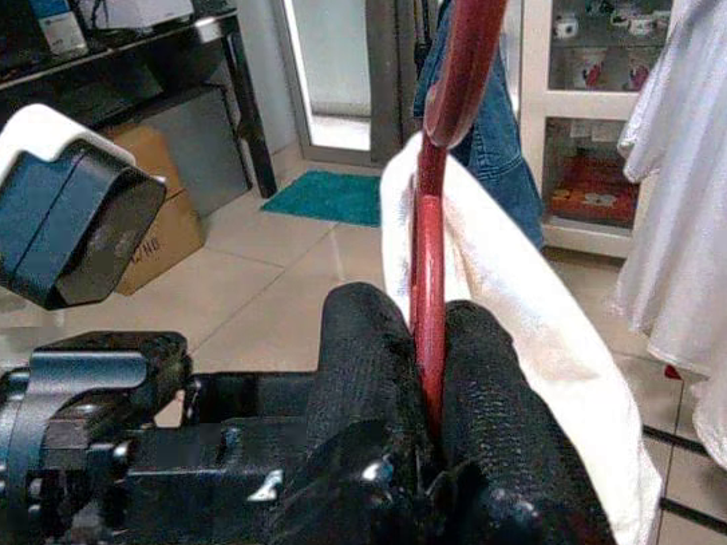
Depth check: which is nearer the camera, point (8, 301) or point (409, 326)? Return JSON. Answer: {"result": "point (409, 326)"}
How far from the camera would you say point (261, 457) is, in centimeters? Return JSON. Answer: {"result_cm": 10.8}
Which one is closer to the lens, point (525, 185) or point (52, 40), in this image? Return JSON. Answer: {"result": "point (525, 185)"}
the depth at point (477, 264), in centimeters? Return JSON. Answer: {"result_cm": 12.2}
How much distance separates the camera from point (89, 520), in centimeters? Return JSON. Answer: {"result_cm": 10.7}
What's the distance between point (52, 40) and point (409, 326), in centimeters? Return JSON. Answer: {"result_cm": 165.4}
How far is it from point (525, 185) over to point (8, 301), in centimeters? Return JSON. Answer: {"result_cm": 60.4}
